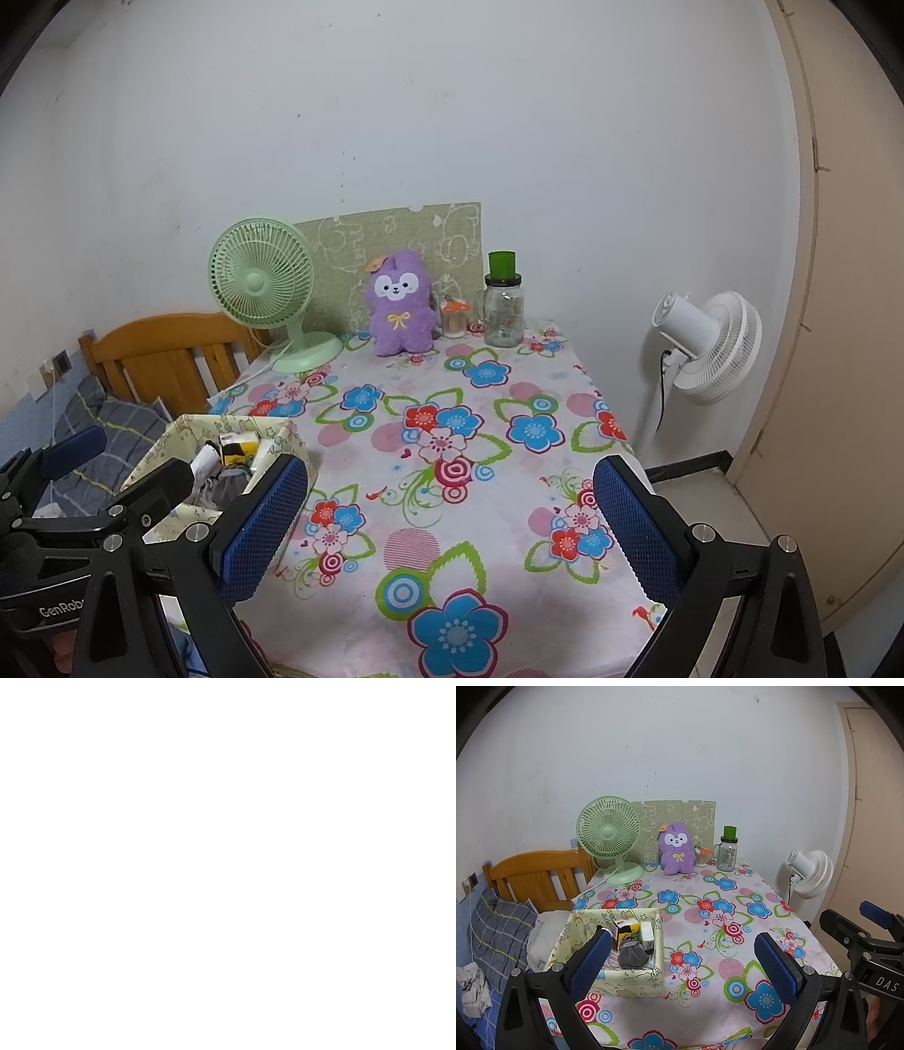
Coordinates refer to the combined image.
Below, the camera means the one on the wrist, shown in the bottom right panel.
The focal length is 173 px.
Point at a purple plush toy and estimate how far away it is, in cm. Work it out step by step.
Pixel: (677, 848)
Edge pixels: (661, 851), (692, 846)
Span in pixels = √((692 − 661)² + (851 − 846)²) = 31 px
True span ≈ 12.9 cm
Depth = focal length × true span / span in pixels = 173 × 12.9 / 31 = 72.0 cm
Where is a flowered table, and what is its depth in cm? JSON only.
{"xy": [707, 918], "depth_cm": 46.6}
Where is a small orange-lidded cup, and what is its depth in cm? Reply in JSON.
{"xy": [703, 855], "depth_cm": 73.2}
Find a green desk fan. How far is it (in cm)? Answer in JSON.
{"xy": [612, 837], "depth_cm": 50.2}
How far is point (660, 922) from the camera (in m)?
0.324
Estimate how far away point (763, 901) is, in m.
0.527
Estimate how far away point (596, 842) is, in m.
0.501
